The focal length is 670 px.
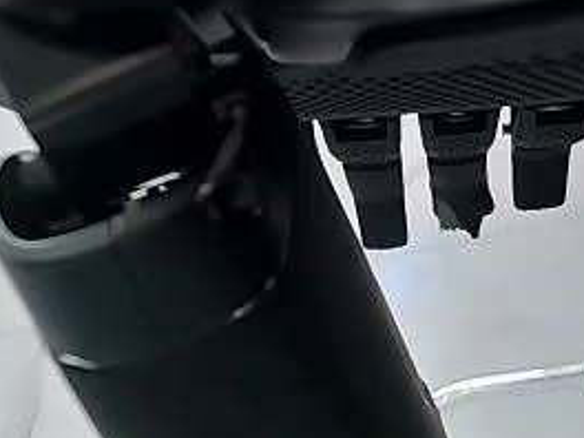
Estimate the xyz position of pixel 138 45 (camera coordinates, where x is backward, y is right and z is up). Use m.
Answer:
(-0.056, -0.012, 0.013)

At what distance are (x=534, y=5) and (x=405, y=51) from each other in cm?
1.1

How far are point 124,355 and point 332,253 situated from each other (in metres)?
0.021

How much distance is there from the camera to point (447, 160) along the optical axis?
15.8 cm

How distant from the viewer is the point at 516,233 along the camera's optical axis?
24.59 inches

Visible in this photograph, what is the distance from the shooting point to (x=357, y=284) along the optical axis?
6.6 cm

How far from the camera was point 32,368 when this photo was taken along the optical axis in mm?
727

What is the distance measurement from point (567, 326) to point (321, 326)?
2.028 ft

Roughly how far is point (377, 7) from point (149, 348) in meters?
0.034

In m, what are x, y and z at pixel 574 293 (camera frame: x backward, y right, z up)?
(-0.611, 0.267, -0.071)

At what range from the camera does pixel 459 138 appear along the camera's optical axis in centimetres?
14.3

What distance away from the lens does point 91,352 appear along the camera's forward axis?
6.0 centimetres

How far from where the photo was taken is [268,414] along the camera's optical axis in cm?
6.3

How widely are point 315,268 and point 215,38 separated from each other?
2.2 centimetres

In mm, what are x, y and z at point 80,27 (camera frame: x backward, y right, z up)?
(-56, -16, 15)

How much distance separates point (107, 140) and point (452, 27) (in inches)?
1.19

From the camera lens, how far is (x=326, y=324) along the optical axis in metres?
0.062

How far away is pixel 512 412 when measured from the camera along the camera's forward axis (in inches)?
24.94
